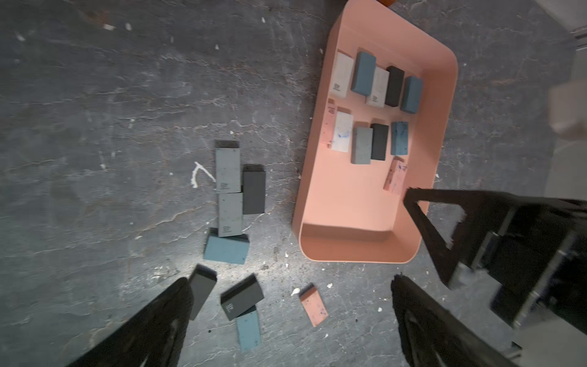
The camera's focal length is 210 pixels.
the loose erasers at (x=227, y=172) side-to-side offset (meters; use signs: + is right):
-0.068
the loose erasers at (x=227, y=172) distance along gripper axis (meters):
0.128
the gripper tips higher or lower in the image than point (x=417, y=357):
higher
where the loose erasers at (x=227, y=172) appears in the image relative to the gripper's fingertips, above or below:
above
